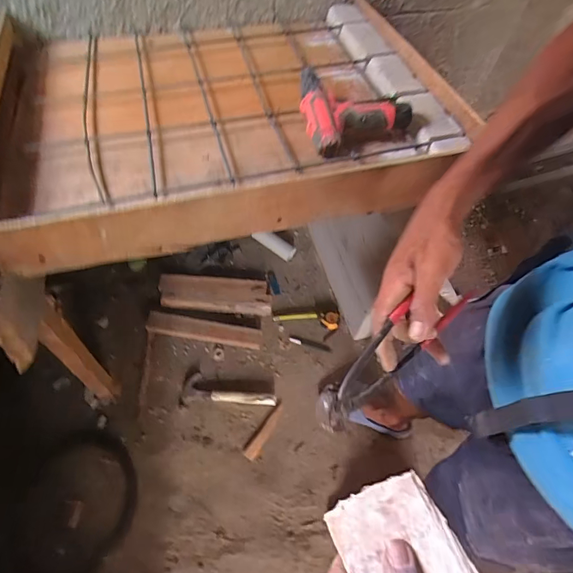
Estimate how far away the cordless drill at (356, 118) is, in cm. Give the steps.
Opposite edges: (300, 82), (411, 123)
Physical size ≈ 21.7 cm
Apparent size = √((411 - 300)² + (123 - 82)²) = 118 px
Focal length ≈ 390 px
Depth = focal length × physical size / apparent size = 390 × 21.7 / 118 = 71.7 cm
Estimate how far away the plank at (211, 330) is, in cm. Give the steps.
Opposite edges: (147, 320), (263, 341)
Physical size ≈ 39.0 cm
Apparent size = √((263 - 147)² + (341 - 320)²) = 118 px
Depth = focal length × physical size / apparent size = 390 × 39.0 / 118 = 128.9 cm
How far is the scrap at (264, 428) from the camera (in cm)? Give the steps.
Opposite edges: (281, 401), (246, 459)
Physical size ≈ 19.9 cm
Apparent size = √((281 - 246)² + (459 - 401)²) = 68 px
Depth = focal length × physical size / apparent size = 390 × 19.9 / 68 = 114.1 cm
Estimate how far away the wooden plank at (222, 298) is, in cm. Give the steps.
Opposite edges: (158, 289), (271, 299)
Physical size ≈ 40.0 cm
Apparent size = √((271 - 158)² + (299 - 289)²) = 113 px
Depth = focal length × physical size / apparent size = 390 × 40.0 / 113 = 138.1 cm
